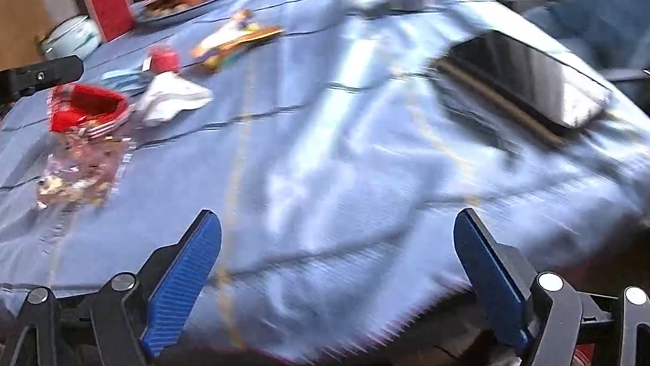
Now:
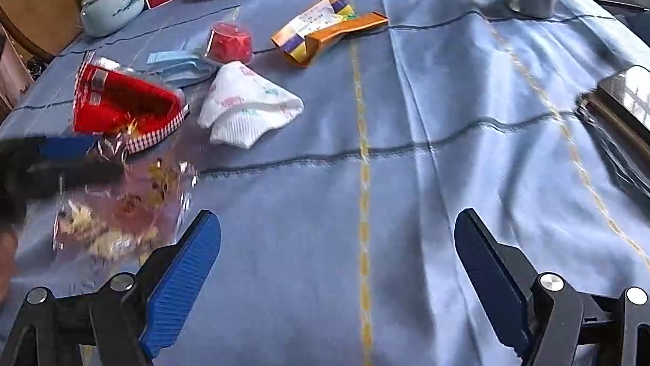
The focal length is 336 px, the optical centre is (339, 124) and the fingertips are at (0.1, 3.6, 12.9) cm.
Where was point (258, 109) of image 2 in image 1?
[178, 98]
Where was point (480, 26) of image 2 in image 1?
[353, 24]
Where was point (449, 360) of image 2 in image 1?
[278, 228]
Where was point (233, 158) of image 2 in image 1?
[162, 134]
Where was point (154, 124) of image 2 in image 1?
[107, 117]
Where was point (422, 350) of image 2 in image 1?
[259, 224]
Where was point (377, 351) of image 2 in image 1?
[235, 229]
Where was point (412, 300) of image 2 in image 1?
[261, 197]
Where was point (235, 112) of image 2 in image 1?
[161, 101]
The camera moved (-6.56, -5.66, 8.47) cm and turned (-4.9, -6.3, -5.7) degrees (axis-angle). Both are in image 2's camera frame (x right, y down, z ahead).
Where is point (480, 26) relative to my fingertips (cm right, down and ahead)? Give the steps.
Same point in image 1: (353, 24)
Lens distortion: too large to triangulate
Depth by eye ≈ 30.8 cm
Right of the camera ≈ 14.2 cm
Down from the camera ≈ -9.8 cm
Offset = (right, down, depth) - fingertips = (14.2, -9.8, 30.8) - (0.1, 3.6, 12.9) = (14.1, -13.4, 17.9) cm
Would the fingertips close on that exact spot? no
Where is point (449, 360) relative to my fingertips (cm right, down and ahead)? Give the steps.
Same point in image 1: (278, 228)
Lens distortion: too large to triangulate
Depth by eye ≈ 11.2 cm
Right of the camera ≈ 4.7 cm
Down from the camera ≈ 10.1 cm
Offset = (right, down, depth) - fingertips = (4.7, 10.1, 11.2) - (0.1, 3.6, 12.9) = (4.6, 6.5, -1.7) cm
Would the fingertips close on that exact spot? no
